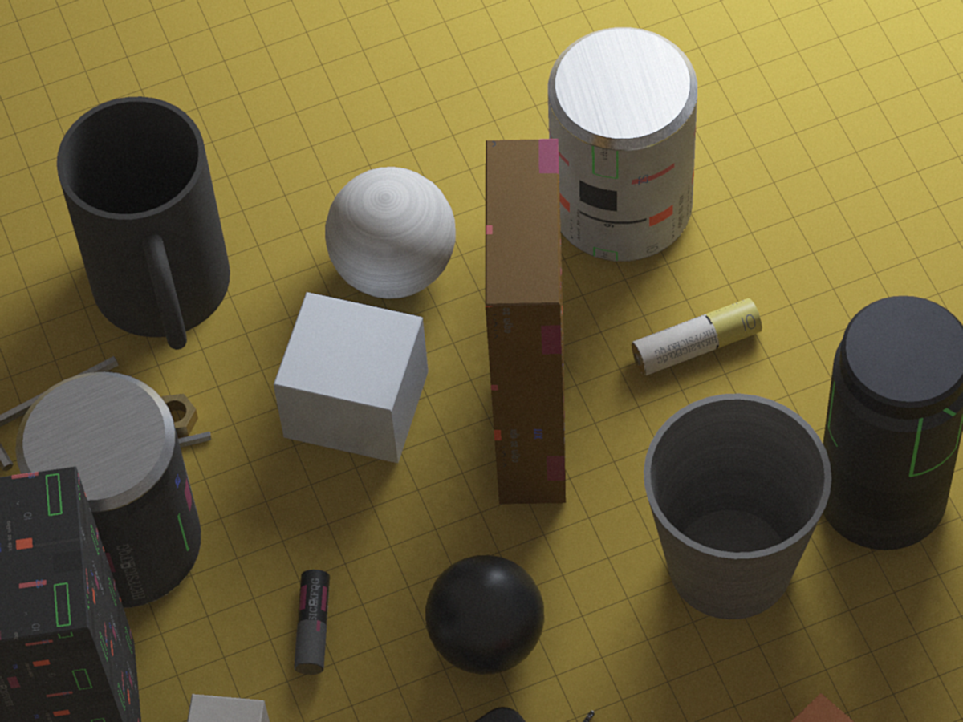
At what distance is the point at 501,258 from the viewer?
1.30 meters

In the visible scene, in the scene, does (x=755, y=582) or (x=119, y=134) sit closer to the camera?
(x=755, y=582)

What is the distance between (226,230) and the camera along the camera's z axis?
154.2 centimetres

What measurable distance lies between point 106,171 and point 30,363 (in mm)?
107

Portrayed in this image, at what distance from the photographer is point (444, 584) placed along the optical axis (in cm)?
137.8

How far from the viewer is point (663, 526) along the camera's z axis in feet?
4.41

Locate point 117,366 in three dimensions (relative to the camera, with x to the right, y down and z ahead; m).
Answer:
(-0.186, 0.003, 1.503)

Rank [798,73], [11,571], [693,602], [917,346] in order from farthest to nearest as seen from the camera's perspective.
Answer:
1. [798,73]
2. [693,602]
3. [917,346]
4. [11,571]

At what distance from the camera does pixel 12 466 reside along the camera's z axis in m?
1.47

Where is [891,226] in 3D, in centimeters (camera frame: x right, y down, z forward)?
(21.3, -7.0, 152.8)

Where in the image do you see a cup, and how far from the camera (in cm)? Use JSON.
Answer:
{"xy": [735, 500], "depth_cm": 143.7}

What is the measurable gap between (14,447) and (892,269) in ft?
1.50

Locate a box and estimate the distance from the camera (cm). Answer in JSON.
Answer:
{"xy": [526, 318], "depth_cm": 130.1}

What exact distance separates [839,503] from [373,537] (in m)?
0.23

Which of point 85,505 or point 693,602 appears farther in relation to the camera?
point 693,602

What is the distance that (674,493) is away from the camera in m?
1.41

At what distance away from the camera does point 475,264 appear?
5.007 ft

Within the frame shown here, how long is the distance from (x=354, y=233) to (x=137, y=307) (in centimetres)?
11.8

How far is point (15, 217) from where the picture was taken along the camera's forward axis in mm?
1552
